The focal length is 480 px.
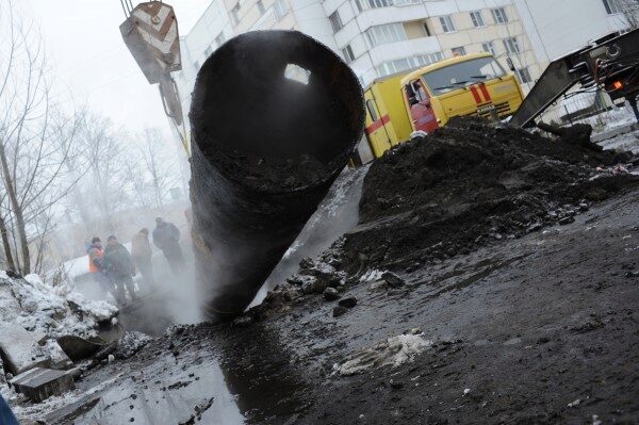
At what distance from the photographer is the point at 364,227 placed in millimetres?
6258

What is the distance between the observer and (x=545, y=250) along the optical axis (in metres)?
3.69

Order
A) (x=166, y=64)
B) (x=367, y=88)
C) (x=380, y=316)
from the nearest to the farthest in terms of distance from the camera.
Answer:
1. (x=380, y=316)
2. (x=166, y=64)
3. (x=367, y=88)

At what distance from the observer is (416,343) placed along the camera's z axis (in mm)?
2521

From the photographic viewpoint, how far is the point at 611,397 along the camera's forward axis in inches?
57.4

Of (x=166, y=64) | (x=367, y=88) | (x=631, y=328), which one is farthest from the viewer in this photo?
(x=367, y=88)

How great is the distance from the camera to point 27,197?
32.0ft

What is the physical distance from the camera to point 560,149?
6.83 meters

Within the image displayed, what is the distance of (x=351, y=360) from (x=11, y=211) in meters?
9.02

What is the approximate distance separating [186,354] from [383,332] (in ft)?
7.91

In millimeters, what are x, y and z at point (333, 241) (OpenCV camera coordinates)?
(214, 428, 7086)

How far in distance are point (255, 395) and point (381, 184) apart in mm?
4801

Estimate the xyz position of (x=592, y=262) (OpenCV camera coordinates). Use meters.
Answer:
(1.68, 0.31, 2.93)

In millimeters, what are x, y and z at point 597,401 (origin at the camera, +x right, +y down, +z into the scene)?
(861, 583, 1470)

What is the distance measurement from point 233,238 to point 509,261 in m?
2.25

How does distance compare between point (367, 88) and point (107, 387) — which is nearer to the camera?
point (107, 387)

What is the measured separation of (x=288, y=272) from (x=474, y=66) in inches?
256

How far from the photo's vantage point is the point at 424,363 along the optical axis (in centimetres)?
225

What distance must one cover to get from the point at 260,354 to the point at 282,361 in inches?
18.8

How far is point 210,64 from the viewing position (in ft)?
7.20

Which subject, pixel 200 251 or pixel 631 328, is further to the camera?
pixel 200 251

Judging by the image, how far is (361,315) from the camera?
3664 millimetres

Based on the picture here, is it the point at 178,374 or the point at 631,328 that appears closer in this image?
the point at 631,328
